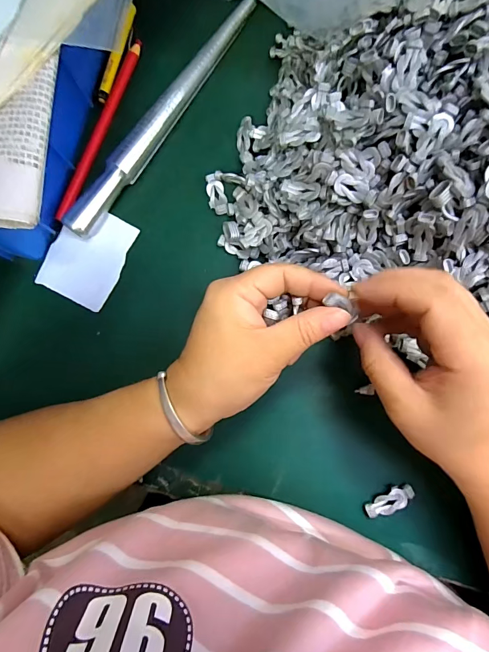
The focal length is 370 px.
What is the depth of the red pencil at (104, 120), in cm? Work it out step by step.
Edges: (139, 41), (59, 222)
True size parallel to the image plane: about 16.3 cm
Size in the image = sqrt((139 - 59)^2 + (222 - 41)^2) = 198 px
Depth = focal length * true size / size in the image = 370 * 16.3 / 198 = 30.5 cm
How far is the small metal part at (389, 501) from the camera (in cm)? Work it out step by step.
Edges: (365, 514), (413, 490)
True size parallel to the image plane: about 3.9 cm
Size in the image = sqrt((413 - 365)^2 + (514 - 490)^2) = 54 px
Depth = focal length * true size / size in the image = 370 * 3.9 / 54 = 26.7 cm
